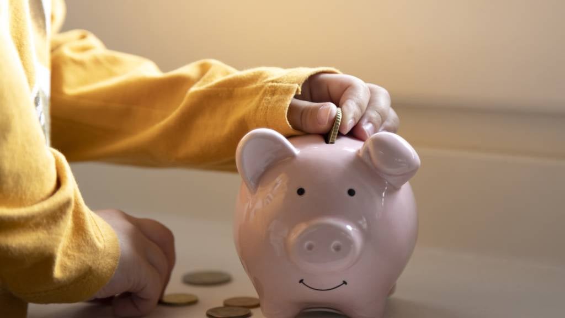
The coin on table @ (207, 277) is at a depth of 64.8 cm.
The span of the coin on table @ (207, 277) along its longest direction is 2.9 cm.
